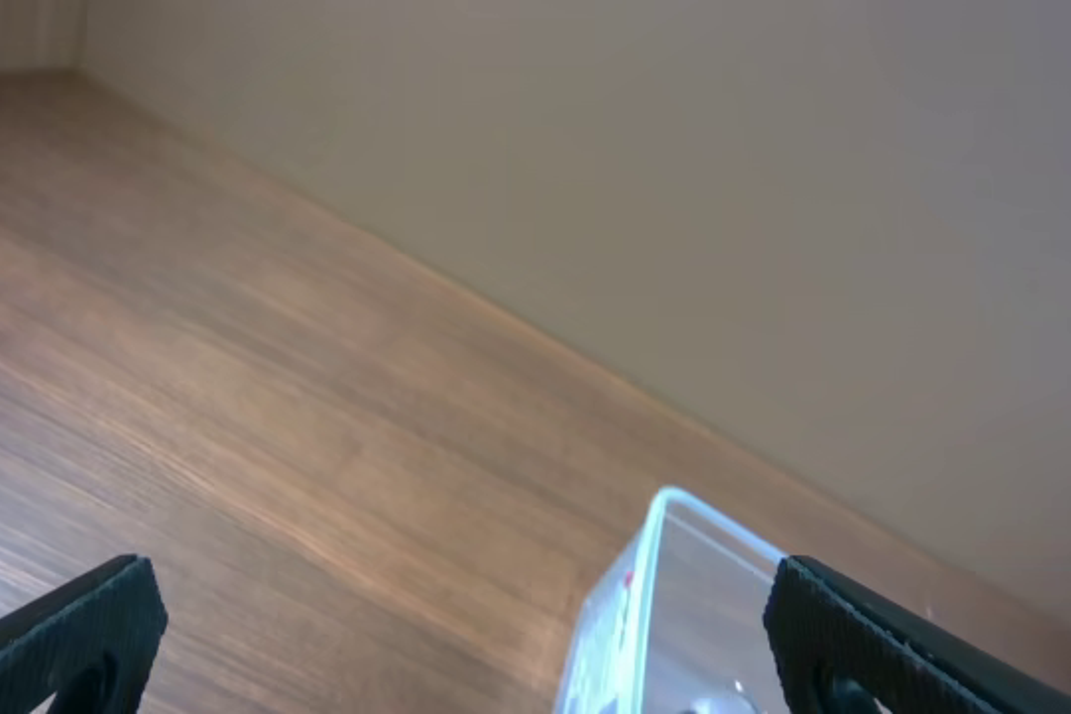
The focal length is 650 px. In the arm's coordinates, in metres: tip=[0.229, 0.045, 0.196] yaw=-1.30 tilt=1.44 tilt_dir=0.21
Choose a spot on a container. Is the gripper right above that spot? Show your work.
Container: pixel (669, 647)
Where the gripper would land: below the image
Offset right in the image ≈ 0.241 m
Offset up in the image ≈ 0.171 m
Image right, in the arm's axes = (cos(yaw), sin(yaw)) = (cos(-1.30), sin(-1.30)) = (0.267, -0.964)
Image up, in the arm's axes = (-sin(yaw), cos(yaw)) = (0.964, 0.267)
Move = offset right × image right + offset up × image up = 0.241 × (0.267, -0.964) + 0.171 × (0.964, 0.267) = (0.229, -0.187) m
Target = tip + move = (0.229, 0.045) + (0.229, -0.187) = (0.458, -0.142) m
Distance to move = √(0.229² + (-0.187)²) = 0.296 m
Lined up (within 0.02 m)? 0.296 ≥ 0.02, so no
